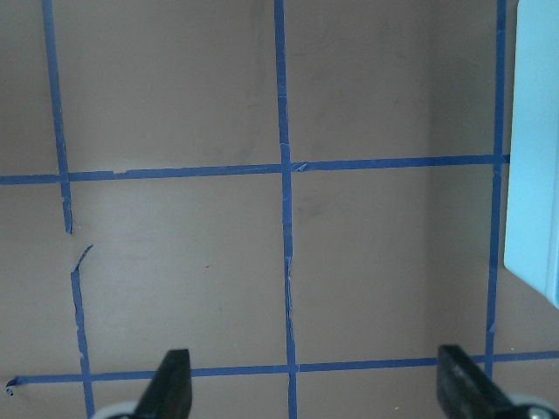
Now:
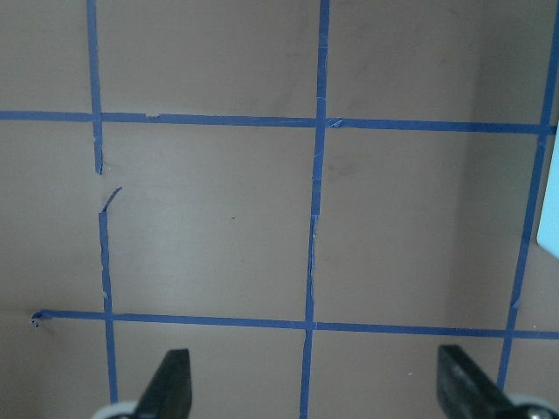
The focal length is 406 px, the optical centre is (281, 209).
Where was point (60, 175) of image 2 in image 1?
[29, 238]
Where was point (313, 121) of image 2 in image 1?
[278, 167]
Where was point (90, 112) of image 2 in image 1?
[57, 173]
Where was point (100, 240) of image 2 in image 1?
[73, 300]
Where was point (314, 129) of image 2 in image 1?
[280, 174]
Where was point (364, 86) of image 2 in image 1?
[325, 131]
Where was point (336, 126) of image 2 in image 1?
[301, 169]
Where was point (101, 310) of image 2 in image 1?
[79, 372]
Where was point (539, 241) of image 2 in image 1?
[506, 265]
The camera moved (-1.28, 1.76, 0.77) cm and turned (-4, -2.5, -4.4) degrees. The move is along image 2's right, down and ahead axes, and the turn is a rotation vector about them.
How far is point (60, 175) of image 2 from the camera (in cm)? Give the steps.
Same point in image 1: (29, 238)
Lens distortion: small
Without the rotation = (29, 238) rotated by (4, 2.5, 4.4) degrees = (53, 191)
Disparity in y = 191 - 175 = 16 px
Pixels from centre = 191 - 209 = -18 px
Depth = (focal length * move down - pixels from centre * move ahead) / disparity = (406 * 1.76 - (-18) * 0.77) / 16 = (714.56 - (-13.86)) / 16 = 728.42 / 16 = 45.5 cm
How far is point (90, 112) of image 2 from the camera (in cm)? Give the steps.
Same point in image 1: (57, 173)
Lens distortion: small
Without the rotation = (57, 173) rotated by (4, 2.5, 4.4) degrees = (82, 129)
Disparity in y = 129 - 112 = 17 px
Pixels from centre = 129 - 209 = -80 px
Depth = (focal length * move down - pixels from centre * move ahead) / disparity = (406 * 1.76 - (-80) * 0.77) / 17 = (714.56 - (-61.6)) / 17 = 776.16 / 17 = 45.7 cm
